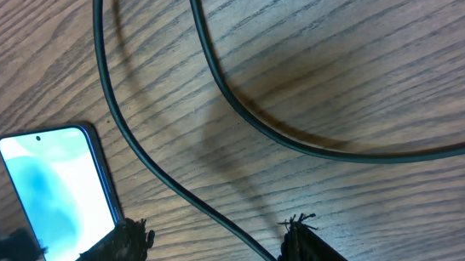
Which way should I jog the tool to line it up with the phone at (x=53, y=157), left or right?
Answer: Left
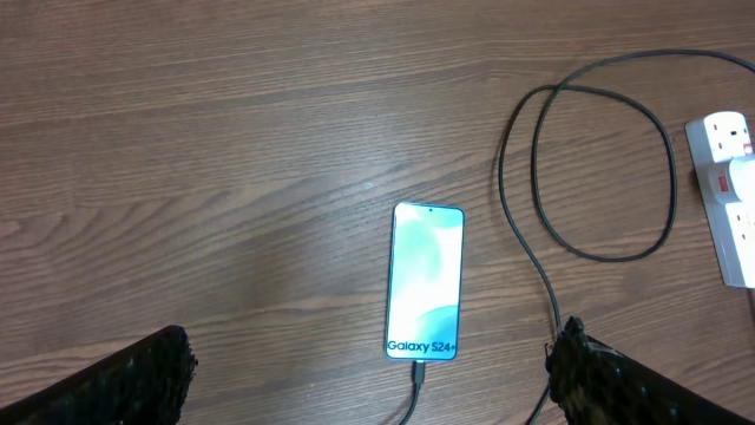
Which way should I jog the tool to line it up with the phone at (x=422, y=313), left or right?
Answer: Right
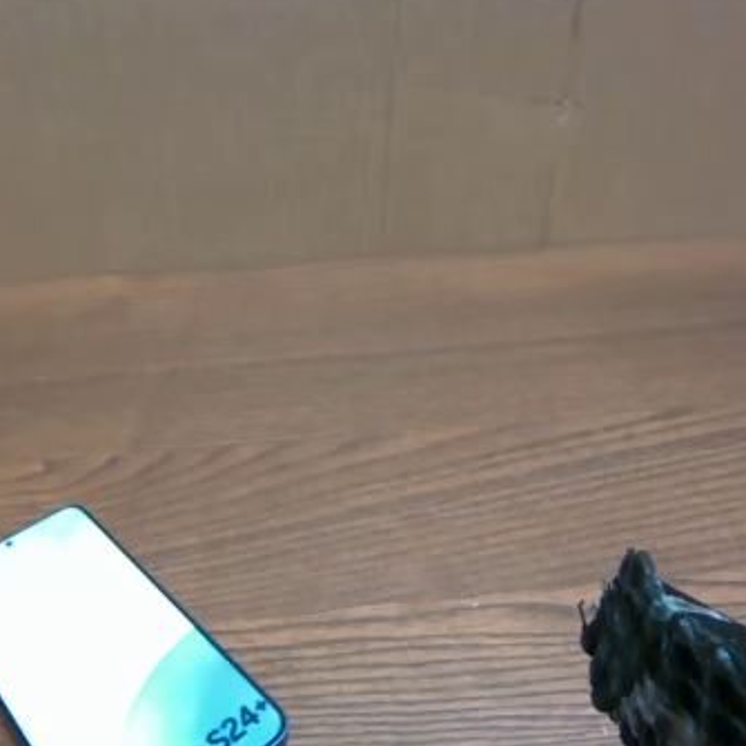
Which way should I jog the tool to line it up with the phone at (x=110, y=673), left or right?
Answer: Left
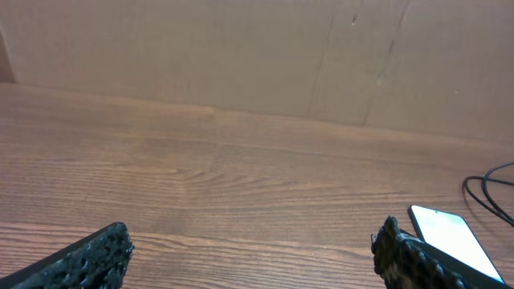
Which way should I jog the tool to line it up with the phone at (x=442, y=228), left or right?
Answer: Right
